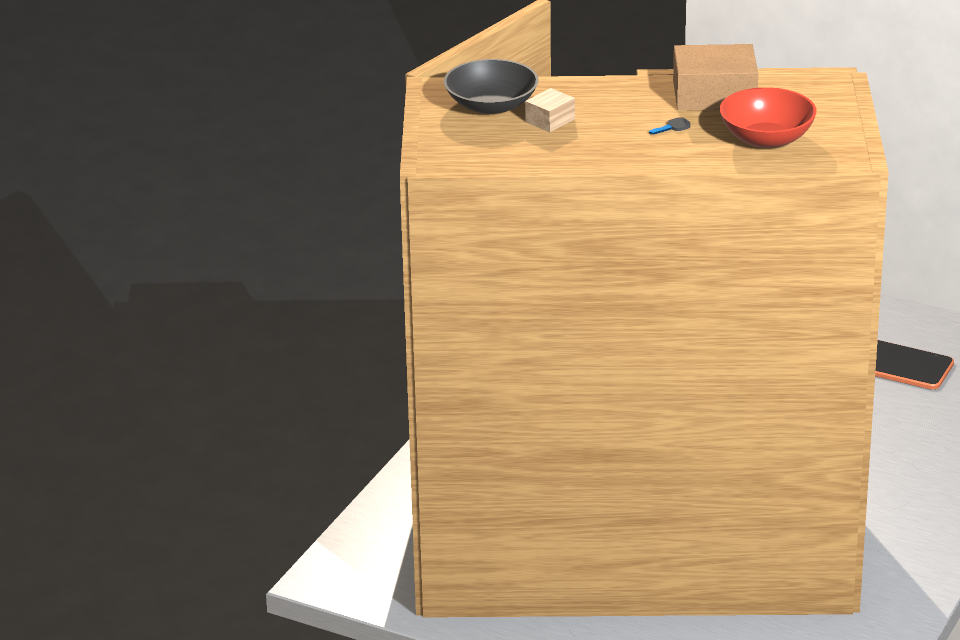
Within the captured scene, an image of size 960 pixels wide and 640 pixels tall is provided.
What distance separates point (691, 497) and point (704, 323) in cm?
22.5

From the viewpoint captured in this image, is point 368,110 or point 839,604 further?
point 368,110

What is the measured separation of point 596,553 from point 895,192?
110.6 cm

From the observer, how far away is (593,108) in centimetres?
308.0

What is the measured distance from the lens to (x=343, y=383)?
17.008 ft

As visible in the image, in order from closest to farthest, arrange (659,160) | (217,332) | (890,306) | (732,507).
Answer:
(659,160) → (732,507) → (890,306) → (217,332)

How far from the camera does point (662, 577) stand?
126.87 inches

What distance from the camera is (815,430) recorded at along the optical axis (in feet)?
10.222

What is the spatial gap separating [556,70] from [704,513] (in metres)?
3.137

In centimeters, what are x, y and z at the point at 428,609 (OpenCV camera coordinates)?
(-5.8, 32.6, 325.0)

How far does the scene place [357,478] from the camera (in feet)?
16.176

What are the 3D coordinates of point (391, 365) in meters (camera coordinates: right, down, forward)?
(-0.161, 0.083, 5.232)

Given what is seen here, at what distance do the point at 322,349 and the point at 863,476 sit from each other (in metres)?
2.249

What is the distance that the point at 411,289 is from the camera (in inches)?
119.34

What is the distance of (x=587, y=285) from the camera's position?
3.022 metres

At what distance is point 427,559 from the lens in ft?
10.542

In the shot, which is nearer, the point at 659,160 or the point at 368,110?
the point at 659,160
